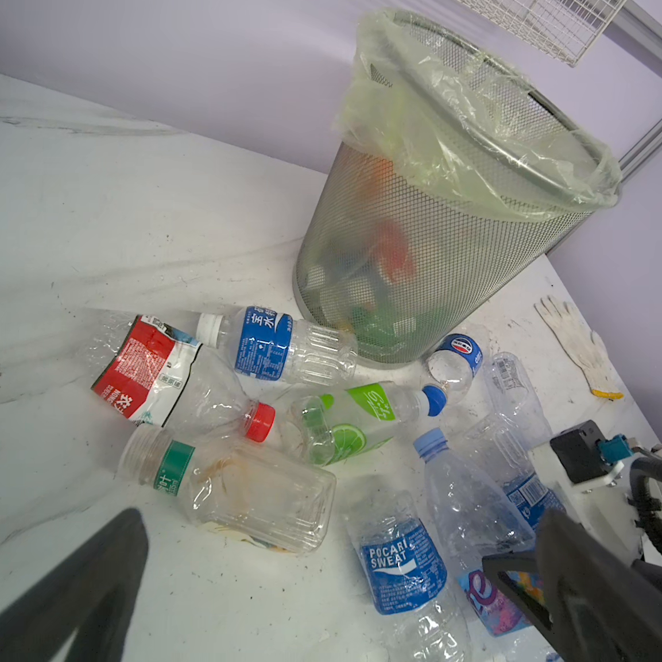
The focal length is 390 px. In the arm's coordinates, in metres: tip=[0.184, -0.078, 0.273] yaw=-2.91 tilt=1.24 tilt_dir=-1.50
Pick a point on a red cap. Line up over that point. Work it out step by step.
Red cap: pixel (261, 421)
Going straight down, the gripper lands at: (184, 638)
Error right in the image ≈ 0.025 m
Error up in the image ≈ 0.140 m
Image right, in the arm's axes = (cos(yaw), sin(yaw)) = (cos(-2.91), sin(-2.91)) = (-0.973, -0.230)
Image up, in the arm's axes = (-sin(yaw), cos(yaw)) = (0.230, -0.973)
Move = error right × image right + error up × image up = 0.025 × (-0.973, -0.230) + 0.140 × (0.230, -0.973) = (0.008, -0.142) m
Target = tip + move = (0.184, -0.078) + (0.008, -0.142) = (0.192, -0.220) m
Distance to move = √(0.008² + (-0.142)²) = 0.142 m
Lined up already (within 0.02 m)? 0.142 ≥ 0.02, so no
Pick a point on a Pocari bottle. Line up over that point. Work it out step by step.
Pocari bottle: pixel (399, 557)
Going straight down, the gripper lands at: (184, 638)
Error right in the image ≈ 0.143 m
Error up in the image ≈ 0.045 m
Image right, in the arm's axes = (cos(yaw), sin(yaw)) = (cos(-2.91), sin(-2.91)) = (-0.973, -0.230)
Image up, in the arm's axes = (-sin(yaw), cos(yaw)) = (0.230, -0.973)
Move = error right × image right + error up × image up = 0.143 × (-0.973, -0.230) + 0.045 × (0.230, -0.973) = (-0.129, -0.077) m
Target = tip + move = (0.184, -0.078) + (-0.129, -0.077) = (0.055, -0.155) m
Distance to move = √((-0.129)² + (-0.077)²) = 0.150 m
Lined up already (within 0.02 m)? 0.150 ≥ 0.02, so no
